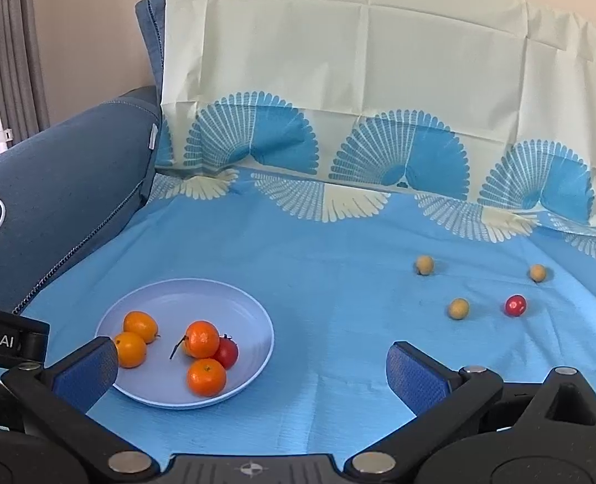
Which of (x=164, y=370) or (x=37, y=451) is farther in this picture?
(x=164, y=370)

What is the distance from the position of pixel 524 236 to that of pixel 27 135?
1192mm

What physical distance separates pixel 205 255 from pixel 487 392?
20.77 inches

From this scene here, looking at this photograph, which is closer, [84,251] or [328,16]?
[84,251]

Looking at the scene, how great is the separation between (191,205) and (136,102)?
26.9cm

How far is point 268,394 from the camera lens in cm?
38.5

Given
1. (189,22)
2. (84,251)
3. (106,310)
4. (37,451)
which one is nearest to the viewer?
(37,451)

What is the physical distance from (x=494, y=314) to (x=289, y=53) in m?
0.55

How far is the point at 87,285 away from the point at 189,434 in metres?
0.26

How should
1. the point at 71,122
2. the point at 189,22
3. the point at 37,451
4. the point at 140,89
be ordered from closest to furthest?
the point at 37,451
the point at 71,122
the point at 189,22
the point at 140,89

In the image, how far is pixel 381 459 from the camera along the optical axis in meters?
0.06

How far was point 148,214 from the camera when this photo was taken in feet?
2.20

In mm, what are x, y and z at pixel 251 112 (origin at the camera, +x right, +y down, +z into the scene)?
(-82, -236, 729)

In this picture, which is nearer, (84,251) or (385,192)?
(84,251)

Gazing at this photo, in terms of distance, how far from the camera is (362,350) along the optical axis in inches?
17.60

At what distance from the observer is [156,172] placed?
76.6 centimetres

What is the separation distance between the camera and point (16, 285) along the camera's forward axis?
0.40m

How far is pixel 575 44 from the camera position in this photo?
61.6 centimetres

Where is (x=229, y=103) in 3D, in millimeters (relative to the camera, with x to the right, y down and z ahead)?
(-121, -255, 726)

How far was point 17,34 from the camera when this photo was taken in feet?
2.61

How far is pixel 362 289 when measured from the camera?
538 mm

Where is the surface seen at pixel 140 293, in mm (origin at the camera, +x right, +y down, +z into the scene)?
(-186, 61, 466)

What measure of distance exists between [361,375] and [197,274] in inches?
10.02
